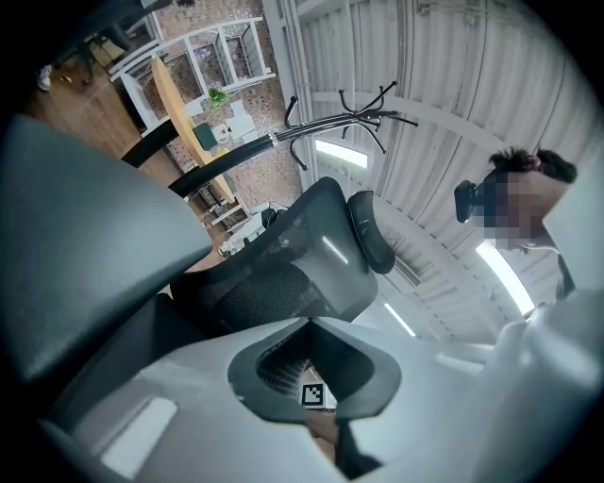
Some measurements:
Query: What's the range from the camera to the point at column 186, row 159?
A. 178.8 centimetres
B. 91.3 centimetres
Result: A. 178.8 centimetres
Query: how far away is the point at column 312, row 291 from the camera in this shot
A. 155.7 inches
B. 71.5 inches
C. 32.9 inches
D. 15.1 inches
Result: D. 15.1 inches
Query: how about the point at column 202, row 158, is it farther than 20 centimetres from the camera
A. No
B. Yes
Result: B. Yes
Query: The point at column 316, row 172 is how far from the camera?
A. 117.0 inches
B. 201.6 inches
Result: A. 117.0 inches
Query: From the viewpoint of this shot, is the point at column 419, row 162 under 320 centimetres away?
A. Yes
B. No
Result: A. Yes
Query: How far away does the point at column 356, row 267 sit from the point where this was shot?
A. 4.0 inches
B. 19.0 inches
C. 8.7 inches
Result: B. 19.0 inches
